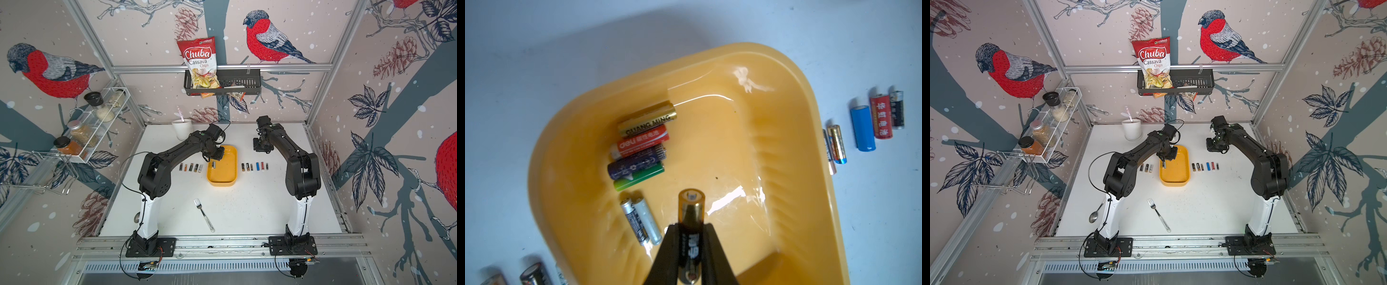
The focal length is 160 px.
How far is the black-and-copper battery at (691, 206) from the fingertips, broken down into sideways, up-down and forward-back, in centimetres?
0.0 cm to the left, 2.6 cm up and 0.7 cm back from the fingertips.

